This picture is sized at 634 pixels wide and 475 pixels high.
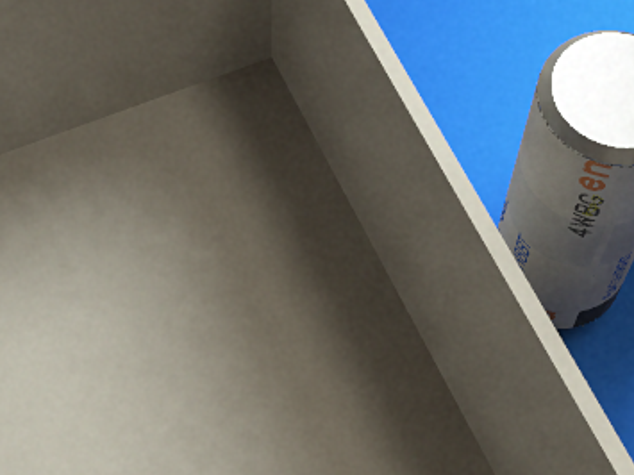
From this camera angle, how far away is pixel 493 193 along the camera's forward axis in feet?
2.053

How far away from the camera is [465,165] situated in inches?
24.88

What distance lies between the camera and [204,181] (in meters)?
0.621

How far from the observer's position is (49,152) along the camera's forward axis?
626 mm

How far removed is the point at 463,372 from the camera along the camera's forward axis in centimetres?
55.4

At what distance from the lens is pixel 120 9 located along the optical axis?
1.897 ft

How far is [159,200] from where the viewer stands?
61.7cm
